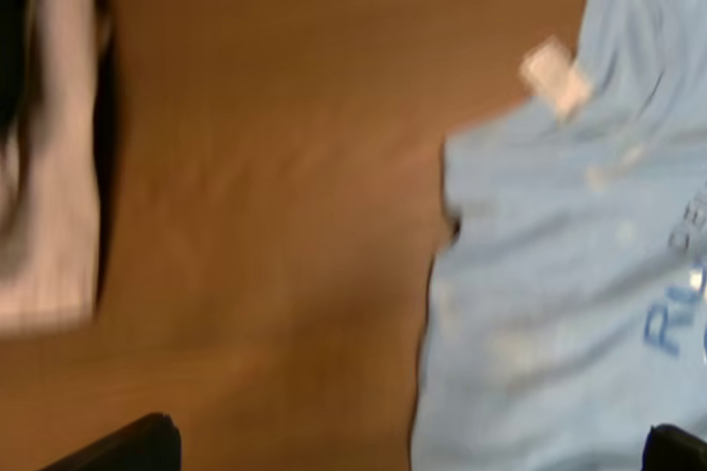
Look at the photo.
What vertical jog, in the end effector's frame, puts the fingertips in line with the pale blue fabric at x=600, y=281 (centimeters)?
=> 7.5 cm down
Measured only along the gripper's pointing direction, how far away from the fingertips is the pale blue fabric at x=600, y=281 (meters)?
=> about 0.213 m
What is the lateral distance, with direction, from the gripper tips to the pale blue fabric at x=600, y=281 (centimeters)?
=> 12.3 cm to the right
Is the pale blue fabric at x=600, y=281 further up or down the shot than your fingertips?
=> up
